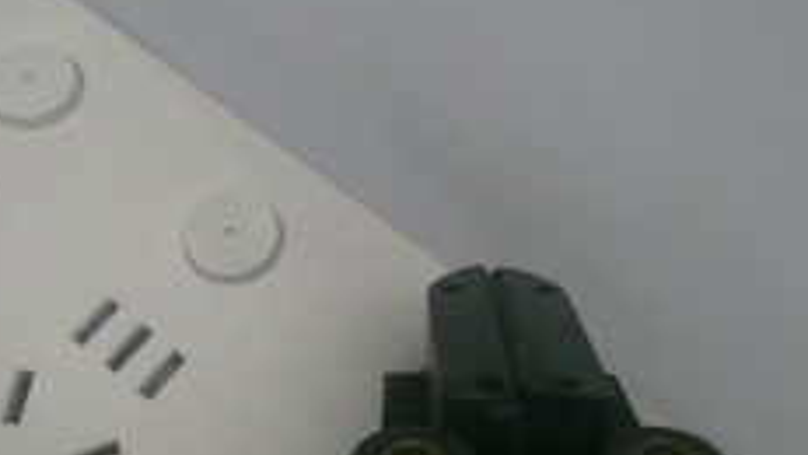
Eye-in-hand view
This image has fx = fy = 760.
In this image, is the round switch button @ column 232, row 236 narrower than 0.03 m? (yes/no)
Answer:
Yes
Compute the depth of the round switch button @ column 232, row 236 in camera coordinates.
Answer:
Around 0.112 m
